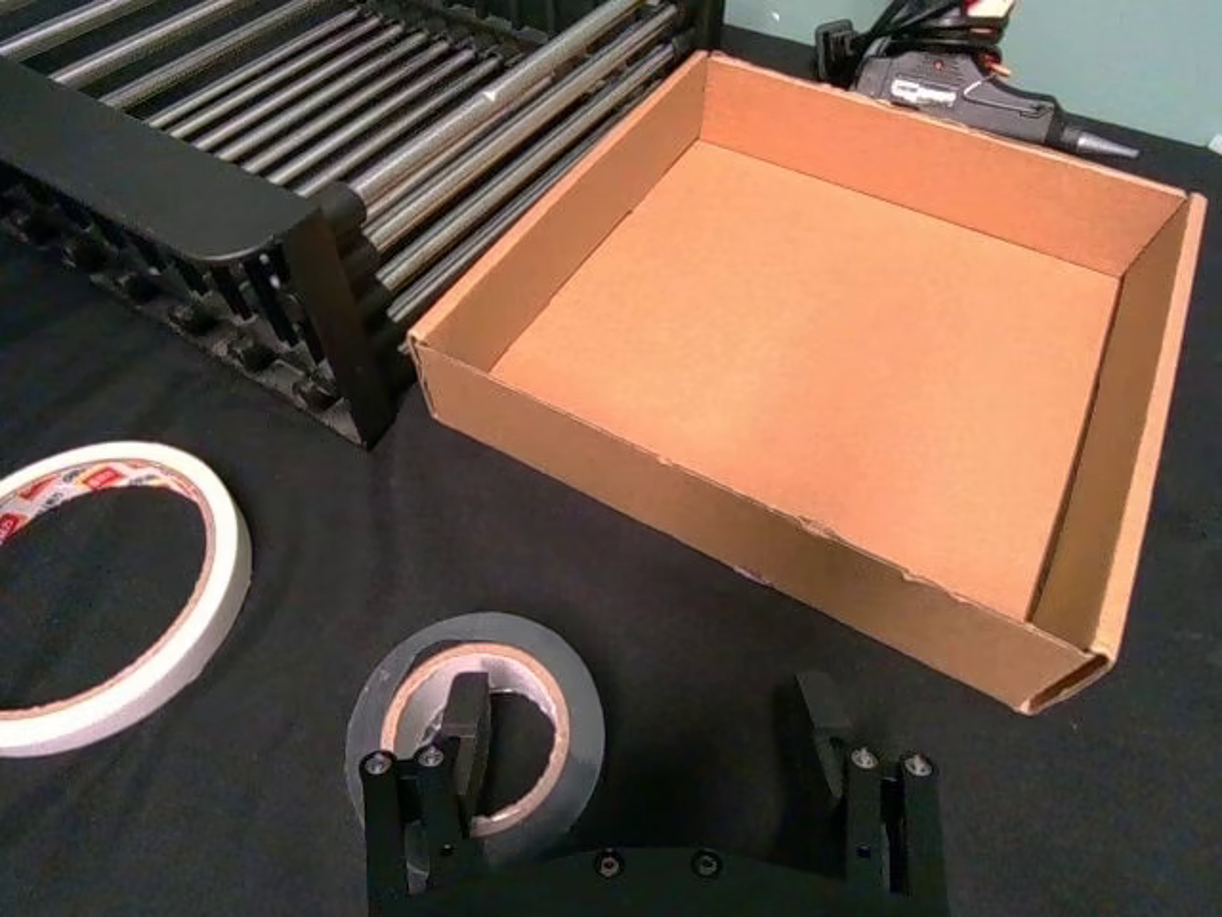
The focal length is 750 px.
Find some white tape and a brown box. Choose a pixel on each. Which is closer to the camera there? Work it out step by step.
White tape: at (167, 667), depth ≈ 19.4 cm
Brown box: at (854, 342), depth ≈ 27.7 cm
Depths: 19.4 < 27.7
Closer to the camera: white tape
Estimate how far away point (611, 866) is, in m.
0.118
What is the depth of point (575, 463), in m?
0.228
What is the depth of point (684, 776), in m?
0.189
